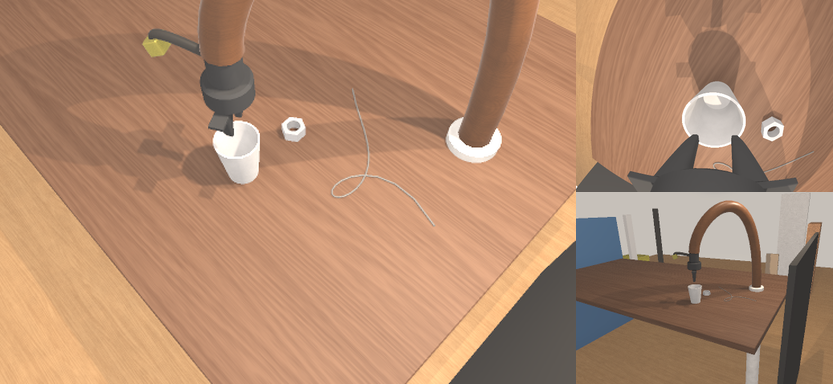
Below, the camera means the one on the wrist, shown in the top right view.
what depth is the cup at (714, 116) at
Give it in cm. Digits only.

24.5

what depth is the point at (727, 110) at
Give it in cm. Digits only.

24.5

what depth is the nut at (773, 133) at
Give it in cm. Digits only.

26.1

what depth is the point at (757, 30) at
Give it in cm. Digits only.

21.0

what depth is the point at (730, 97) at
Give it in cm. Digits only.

16.0

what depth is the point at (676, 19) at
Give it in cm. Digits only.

22.1

